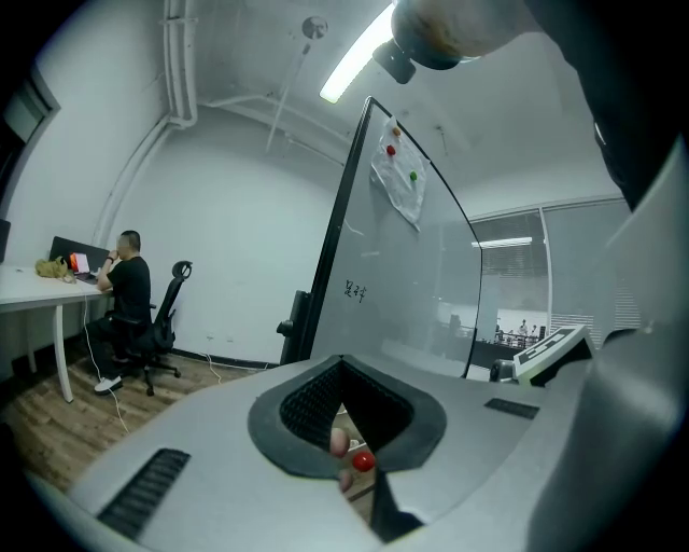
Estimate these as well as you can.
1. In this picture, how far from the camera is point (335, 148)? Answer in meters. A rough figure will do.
2.25 m
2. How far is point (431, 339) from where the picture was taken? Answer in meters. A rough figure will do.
0.47 m
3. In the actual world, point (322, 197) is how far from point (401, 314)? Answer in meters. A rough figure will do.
2.46 m
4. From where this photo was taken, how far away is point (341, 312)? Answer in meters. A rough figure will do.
0.27 m
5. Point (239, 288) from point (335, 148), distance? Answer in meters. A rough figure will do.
2.55 m
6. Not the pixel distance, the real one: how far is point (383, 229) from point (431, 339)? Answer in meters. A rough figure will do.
0.40 m
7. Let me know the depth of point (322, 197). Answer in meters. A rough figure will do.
2.39 m
